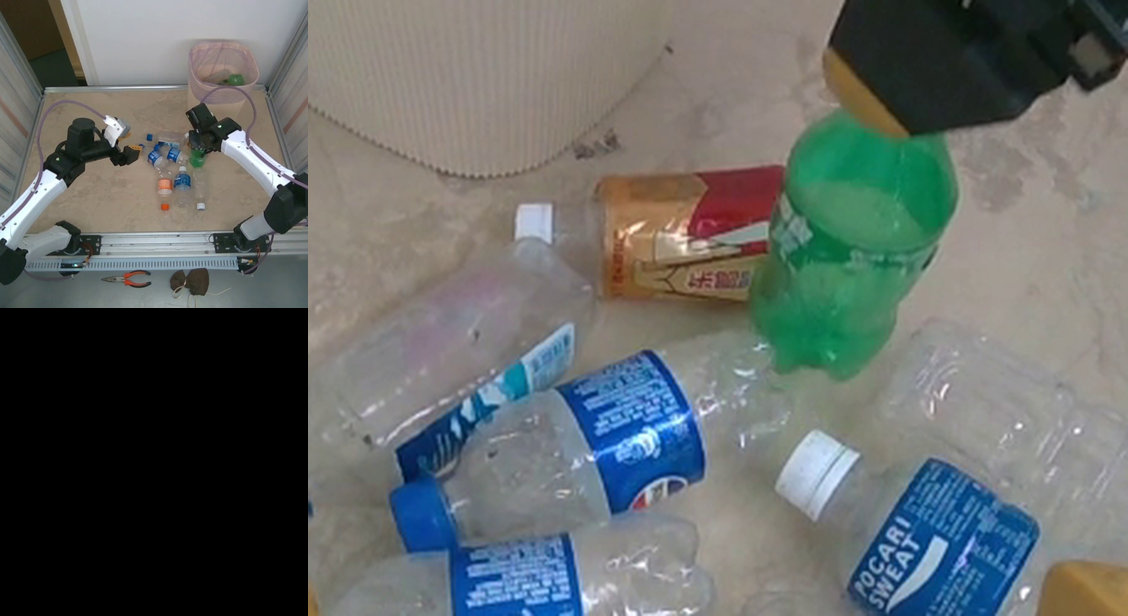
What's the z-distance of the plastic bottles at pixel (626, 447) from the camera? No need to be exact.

353 mm

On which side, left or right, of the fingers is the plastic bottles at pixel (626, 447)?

Left

